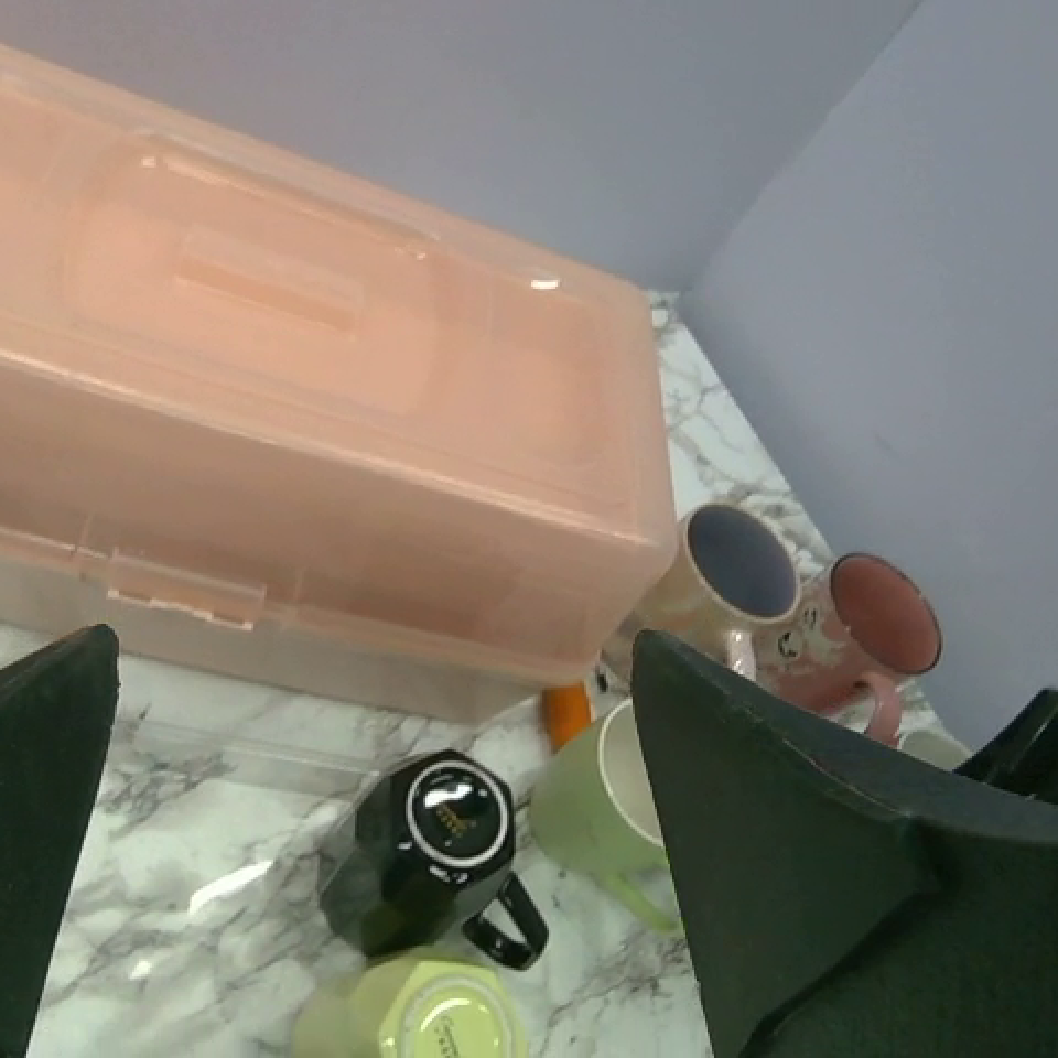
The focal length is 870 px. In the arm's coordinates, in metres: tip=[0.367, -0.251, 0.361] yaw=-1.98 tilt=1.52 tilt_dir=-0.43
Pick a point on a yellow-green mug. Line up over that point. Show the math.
Yellow-green mug: pixel (428, 1003)
Where the gripper would land: (141, 985)
Gap right in the picture ≈ 0.100 m
Gap up in the picture ≈ -0.018 m
Picture right, in the arm's axes = (cos(yaw), sin(yaw)) = (cos(-1.98), sin(-1.98)) = (-0.398, -0.917)
Picture up, in the arm's axes = (-sin(yaw), cos(yaw)) = (0.917, -0.398)
Move = gap right × picture right + gap up × picture up = 0.100 × (-0.398, -0.917) + (-0.018) × (0.917, -0.398) = (-0.056, -0.085) m
New position = tip + move = (0.367, -0.251) + (-0.056, -0.085) = (0.311, -0.336) m
Length of the move = √((-0.056)² + (-0.085)²) = 0.102 m
Lined up to begin with (within 0.02 m)? 0.102 ≥ 0.02, so no
